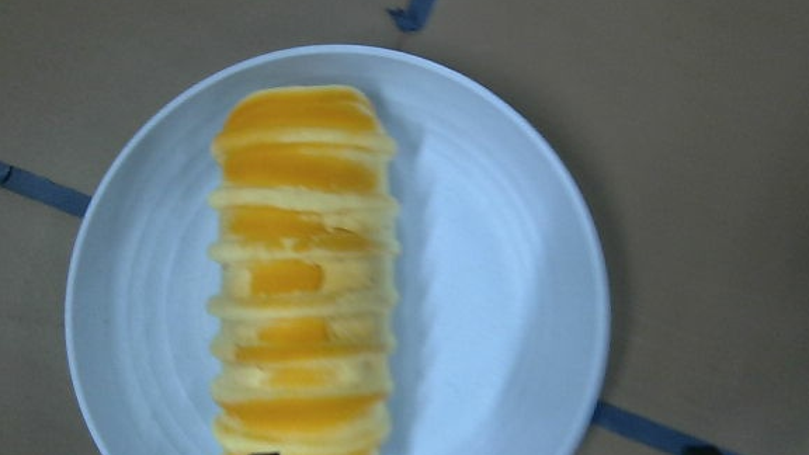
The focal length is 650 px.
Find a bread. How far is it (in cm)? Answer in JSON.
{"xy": [301, 297], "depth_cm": 21.4}
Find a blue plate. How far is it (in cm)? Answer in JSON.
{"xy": [531, 312], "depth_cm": 25.0}
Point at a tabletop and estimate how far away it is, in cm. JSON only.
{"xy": [707, 72], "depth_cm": 25.1}
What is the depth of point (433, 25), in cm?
26.0
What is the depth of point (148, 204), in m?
0.252
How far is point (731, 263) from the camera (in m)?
0.250
